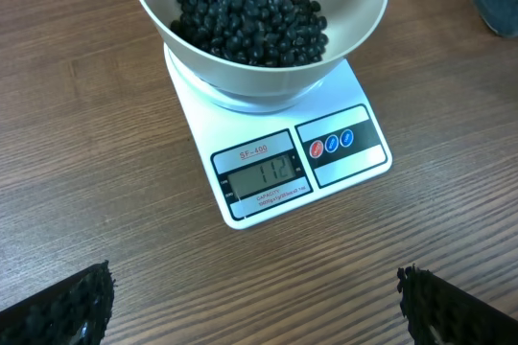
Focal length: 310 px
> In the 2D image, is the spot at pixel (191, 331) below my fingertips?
Yes.
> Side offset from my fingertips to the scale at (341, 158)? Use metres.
Right by 0.06 metres.
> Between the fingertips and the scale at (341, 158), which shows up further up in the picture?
The scale at (341, 158).
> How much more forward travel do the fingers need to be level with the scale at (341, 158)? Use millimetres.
167 millimetres.
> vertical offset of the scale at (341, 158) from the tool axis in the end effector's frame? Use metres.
Down by 0.03 metres.
